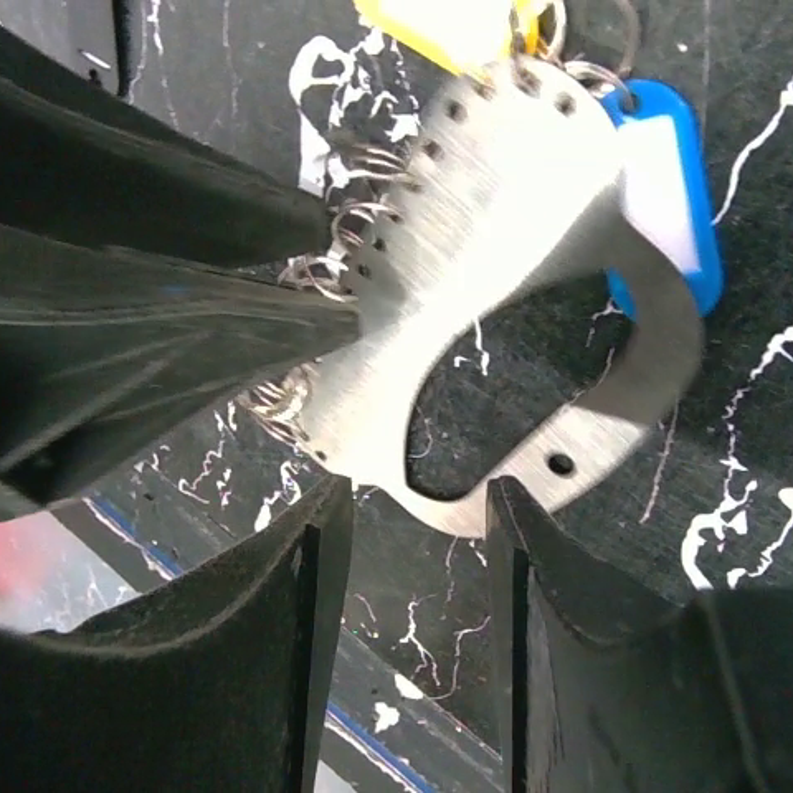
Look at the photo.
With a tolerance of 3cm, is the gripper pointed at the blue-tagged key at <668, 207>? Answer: no
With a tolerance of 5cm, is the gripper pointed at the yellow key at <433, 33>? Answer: no
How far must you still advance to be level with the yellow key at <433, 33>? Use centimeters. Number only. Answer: 7.1
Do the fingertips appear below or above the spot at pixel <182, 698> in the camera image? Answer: above
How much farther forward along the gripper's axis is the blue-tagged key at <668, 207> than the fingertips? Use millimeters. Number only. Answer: 35
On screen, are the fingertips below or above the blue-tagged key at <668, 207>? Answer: below
